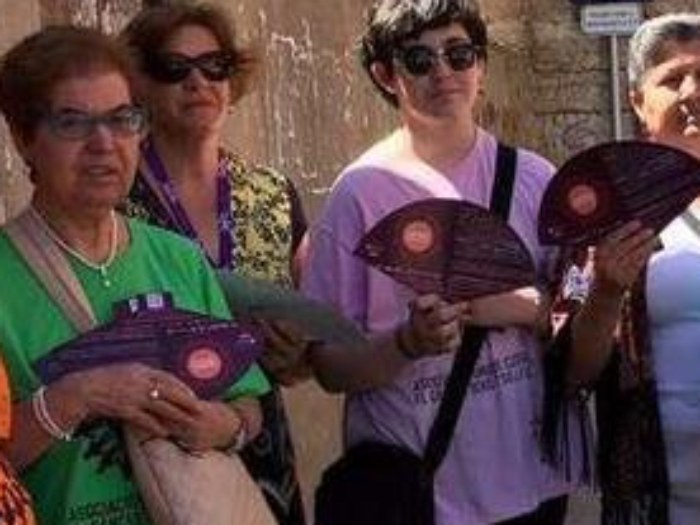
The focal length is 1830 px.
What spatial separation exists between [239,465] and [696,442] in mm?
1067

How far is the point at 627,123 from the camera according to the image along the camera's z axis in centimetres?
1264

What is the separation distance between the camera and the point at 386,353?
3.23 metres

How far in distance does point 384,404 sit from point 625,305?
50 centimetres

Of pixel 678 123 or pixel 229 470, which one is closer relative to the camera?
pixel 229 470

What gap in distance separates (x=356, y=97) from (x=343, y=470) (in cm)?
474

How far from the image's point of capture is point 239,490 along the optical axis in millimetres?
2880

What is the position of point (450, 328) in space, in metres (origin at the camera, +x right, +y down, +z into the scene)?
(0.17, 0.11, 3.13)

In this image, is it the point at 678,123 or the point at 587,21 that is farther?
the point at 587,21

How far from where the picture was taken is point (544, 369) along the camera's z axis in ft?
11.5

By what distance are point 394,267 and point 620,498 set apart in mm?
767

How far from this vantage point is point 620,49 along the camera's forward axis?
1297 cm

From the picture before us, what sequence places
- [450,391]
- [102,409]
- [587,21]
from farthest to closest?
[587,21] > [450,391] > [102,409]

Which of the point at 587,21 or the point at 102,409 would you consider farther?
the point at 587,21

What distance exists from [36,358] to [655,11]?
10.4 m

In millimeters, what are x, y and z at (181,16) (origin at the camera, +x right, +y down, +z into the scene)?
(-310, -459, 3504)

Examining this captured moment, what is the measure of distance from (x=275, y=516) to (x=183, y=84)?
0.82 m

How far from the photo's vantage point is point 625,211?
124 inches

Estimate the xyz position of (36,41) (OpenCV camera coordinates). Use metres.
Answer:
(-0.48, -0.34, 2.95)

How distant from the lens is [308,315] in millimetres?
3187

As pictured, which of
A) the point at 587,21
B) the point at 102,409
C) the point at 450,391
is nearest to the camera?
the point at 102,409

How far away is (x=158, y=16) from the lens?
3.51 m

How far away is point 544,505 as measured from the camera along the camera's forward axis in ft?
11.7
